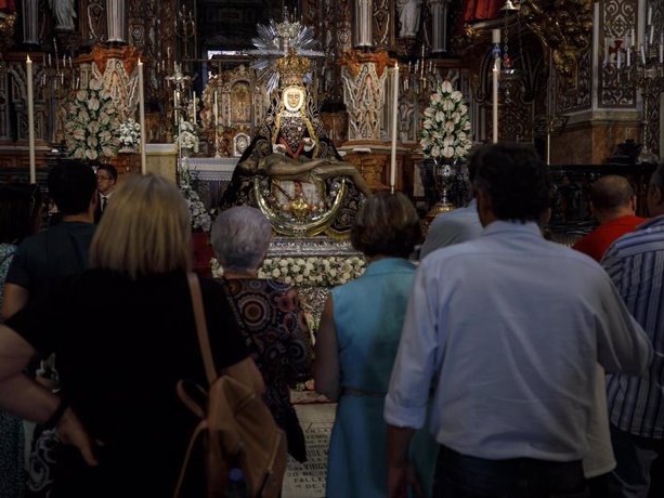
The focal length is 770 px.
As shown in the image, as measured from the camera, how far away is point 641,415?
3.20m

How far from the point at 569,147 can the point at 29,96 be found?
8328 millimetres

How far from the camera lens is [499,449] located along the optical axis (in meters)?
2.23

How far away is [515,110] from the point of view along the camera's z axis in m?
14.2

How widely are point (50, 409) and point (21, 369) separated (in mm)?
143

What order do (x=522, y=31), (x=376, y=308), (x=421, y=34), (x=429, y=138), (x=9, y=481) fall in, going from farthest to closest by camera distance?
1. (x=421, y=34)
2. (x=522, y=31)
3. (x=429, y=138)
4. (x=9, y=481)
5. (x=376, y=308)

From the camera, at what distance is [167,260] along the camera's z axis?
219 cm

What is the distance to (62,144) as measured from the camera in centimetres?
1211

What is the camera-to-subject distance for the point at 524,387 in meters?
2.22

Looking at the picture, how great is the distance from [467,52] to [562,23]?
14.3ft

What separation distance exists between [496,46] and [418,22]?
375 inches

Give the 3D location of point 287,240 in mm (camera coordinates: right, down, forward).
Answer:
(-390, -71, 6732)

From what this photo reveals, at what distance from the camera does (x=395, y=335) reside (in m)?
2.84

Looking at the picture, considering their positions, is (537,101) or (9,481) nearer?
(9,481)

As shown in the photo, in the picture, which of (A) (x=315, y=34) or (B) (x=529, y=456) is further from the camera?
(A) (x=315, y=34)

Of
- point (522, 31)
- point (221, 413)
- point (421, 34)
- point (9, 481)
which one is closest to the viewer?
point (221, 413)

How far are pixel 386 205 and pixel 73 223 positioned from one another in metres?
1.35

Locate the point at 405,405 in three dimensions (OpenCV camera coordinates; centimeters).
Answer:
(22, 47, 231)

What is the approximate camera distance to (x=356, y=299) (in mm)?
2821

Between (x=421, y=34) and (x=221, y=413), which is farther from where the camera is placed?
(x=421, y=34)

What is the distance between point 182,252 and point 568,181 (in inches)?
275

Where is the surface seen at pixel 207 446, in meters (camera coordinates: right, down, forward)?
(-0.35, 0.55, 2.14)

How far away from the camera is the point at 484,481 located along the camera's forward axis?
226cm
